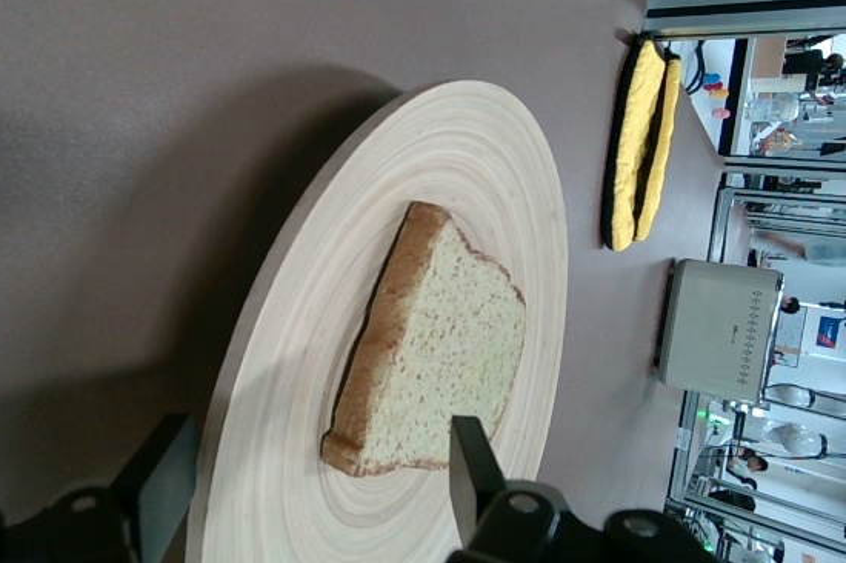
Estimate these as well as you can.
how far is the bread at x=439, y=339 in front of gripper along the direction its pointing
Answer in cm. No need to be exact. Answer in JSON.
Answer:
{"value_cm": 11}
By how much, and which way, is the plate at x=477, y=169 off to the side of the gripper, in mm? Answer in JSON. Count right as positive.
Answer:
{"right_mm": 69}
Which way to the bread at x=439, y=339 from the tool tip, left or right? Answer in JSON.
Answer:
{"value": "right"}
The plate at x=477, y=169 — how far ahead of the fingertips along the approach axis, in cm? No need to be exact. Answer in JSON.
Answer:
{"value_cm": 14}
